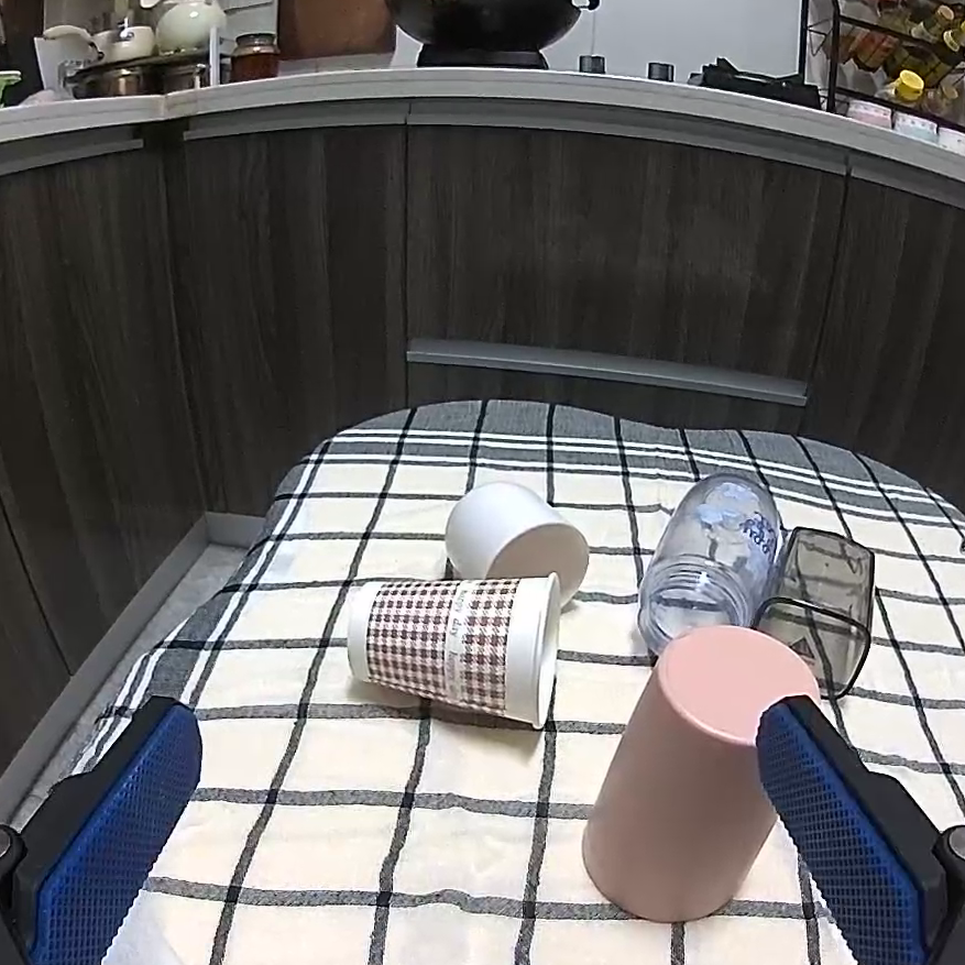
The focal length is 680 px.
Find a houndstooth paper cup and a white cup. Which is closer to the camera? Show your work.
Houndstooth paper cup: at (459, 645), depth: about 29.6 cm
White cup: at (501, 530), depth: about 35.9 cm
Depths: 29.6 < 35.9
Closer: houndstooth paper cup
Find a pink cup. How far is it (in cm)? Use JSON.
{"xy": [679, 829], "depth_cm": 20.2}
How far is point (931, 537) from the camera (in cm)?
47.3
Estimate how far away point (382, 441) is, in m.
0.577
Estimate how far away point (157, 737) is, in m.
0.090
